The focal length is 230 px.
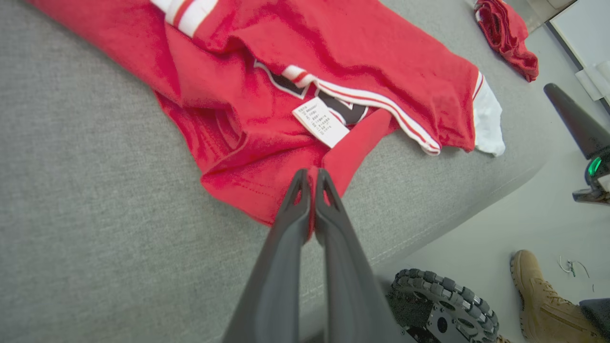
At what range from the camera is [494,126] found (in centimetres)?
28.9

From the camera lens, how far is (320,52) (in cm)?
18.4

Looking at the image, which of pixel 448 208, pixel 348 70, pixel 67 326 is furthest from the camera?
pixel 448 208

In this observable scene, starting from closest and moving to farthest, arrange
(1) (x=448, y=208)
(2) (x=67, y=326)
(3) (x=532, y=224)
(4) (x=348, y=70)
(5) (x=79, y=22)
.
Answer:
(2) (x=67, y=326) < (5) (x=79, y=22) < (4) (x=348, y=70) < (1) (x=448, y=208) < (3) (x=532, y=224)

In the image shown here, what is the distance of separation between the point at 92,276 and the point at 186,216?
49 mm

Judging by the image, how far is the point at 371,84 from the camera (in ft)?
0.66

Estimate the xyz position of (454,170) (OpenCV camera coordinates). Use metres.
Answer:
(0.164, 0.009, 0.250)

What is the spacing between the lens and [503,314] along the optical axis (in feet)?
2.15

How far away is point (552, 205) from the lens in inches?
38.73

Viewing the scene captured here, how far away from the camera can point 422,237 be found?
0.22m

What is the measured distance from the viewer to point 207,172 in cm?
13.1

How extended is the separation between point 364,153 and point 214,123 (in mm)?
106

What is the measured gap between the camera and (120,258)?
0.11 m

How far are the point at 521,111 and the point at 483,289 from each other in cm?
56.3

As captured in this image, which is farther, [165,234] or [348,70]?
[348,70]

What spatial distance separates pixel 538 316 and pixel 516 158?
67.2 centimetres

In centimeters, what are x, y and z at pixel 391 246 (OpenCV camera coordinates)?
(7.5, 7.2, 19.7)

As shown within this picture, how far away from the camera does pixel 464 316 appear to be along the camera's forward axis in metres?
0.39

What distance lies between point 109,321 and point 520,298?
3.465ft

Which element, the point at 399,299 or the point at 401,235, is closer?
the point at 401,235

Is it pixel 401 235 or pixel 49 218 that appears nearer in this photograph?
pixel 49 218

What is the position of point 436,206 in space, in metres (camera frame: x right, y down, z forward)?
(0.132, 0.044, 0.230)

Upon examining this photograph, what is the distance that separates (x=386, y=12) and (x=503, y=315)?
0.90 metres
